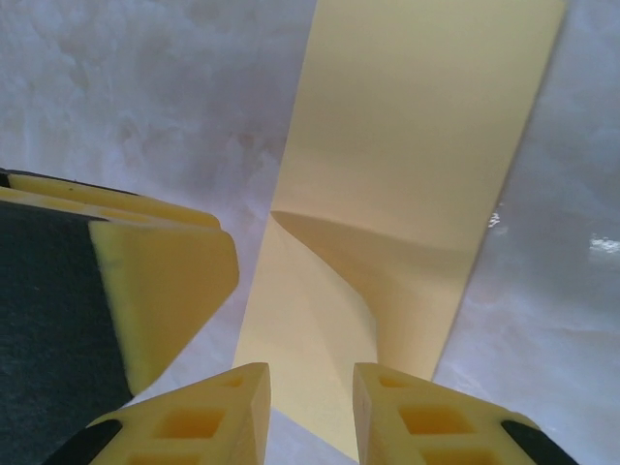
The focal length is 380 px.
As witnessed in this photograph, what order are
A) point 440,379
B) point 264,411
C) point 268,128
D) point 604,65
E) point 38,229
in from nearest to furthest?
point 38,229 < point 264,411 < point 604,65 < point 440,379 < point 268,128

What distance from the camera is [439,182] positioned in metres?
0.145

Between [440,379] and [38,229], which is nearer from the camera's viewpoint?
[38,229]

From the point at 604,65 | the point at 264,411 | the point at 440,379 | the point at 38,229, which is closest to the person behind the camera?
the point at 38,229

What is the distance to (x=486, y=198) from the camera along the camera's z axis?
0.137m

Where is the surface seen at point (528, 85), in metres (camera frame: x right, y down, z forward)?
(0.075, -0.052, 0.129)

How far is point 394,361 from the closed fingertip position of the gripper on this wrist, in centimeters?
7.3

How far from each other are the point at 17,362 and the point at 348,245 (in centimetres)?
11.9

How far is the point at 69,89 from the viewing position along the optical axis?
257 mm

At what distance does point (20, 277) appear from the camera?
2.66 inches

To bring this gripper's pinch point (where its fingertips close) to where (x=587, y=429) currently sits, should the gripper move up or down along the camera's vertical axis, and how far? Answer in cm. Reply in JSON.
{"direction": "down", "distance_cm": 2.9}

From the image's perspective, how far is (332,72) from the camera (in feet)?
0.537

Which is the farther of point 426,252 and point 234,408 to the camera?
point 426,252

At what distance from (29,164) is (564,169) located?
1.111 feet

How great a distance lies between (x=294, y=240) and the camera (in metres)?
0.176

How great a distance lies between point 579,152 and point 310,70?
0.109m

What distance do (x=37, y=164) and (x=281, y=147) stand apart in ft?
0.707

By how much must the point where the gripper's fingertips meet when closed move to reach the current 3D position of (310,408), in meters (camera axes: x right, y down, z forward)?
(-0.001, 0.044, 0.082)

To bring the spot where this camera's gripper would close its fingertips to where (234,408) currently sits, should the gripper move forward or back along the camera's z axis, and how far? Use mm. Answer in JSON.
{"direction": "back", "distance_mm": 26}

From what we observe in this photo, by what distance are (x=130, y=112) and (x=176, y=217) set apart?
0.144m

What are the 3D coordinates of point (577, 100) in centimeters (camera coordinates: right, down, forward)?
(8.7, -4.5, 12.3)

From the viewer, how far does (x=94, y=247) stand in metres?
0.072

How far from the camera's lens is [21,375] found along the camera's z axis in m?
0.068

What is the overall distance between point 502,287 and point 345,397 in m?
0.081

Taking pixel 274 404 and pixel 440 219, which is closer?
pixel 440 219

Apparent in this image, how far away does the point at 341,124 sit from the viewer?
0.535 feet

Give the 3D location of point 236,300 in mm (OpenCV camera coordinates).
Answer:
(-37, 33, 194)
